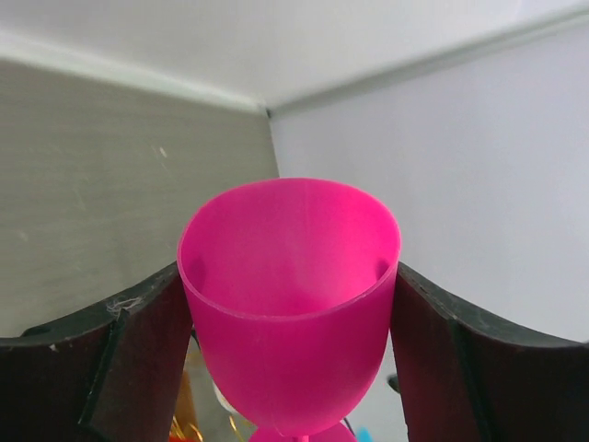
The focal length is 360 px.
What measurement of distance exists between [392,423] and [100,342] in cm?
111.6

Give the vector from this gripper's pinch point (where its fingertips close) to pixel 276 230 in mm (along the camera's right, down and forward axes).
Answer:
(-6, -13, 18)

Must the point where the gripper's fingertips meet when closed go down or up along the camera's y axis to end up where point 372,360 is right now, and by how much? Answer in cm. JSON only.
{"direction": "down", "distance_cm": 3.0}

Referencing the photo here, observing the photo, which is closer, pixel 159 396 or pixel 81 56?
pixel 159 396

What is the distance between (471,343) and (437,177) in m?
0.837

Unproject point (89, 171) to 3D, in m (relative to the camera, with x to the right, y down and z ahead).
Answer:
(-0.285, -0.071, 0.496)

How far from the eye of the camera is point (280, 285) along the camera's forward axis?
0.175m

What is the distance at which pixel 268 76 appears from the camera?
0.749m

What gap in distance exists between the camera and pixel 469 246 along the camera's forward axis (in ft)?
2.749

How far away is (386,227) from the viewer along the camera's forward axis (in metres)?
0.137

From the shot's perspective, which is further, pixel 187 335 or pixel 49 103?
pixel 49 103

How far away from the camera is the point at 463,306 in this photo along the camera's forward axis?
0.094 meters

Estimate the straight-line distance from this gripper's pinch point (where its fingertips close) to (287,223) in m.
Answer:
0.025

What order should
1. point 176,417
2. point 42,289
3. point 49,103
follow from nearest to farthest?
point 42,289, point 49,103, point 176,417

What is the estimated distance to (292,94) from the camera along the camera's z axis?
90.9 centimetres

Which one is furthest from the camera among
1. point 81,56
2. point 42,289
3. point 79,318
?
point 81,56

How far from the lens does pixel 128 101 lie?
1.866ft

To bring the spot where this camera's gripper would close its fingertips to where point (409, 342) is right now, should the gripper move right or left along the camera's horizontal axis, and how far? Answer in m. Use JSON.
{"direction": "right", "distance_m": 0.038}

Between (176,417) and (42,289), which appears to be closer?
(42,289)

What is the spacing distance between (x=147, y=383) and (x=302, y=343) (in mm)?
43

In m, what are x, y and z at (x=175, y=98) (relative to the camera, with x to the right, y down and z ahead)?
(-0.221, -0.229, 0.663)

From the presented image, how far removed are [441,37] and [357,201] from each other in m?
0.730

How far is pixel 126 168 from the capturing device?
0.549m

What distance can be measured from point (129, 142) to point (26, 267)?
9.33 inches

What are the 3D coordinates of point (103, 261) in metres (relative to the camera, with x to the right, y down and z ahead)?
(-0.265, 0.054, 0.496)

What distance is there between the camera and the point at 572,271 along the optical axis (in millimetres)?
757

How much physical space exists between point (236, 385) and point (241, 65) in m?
0.652
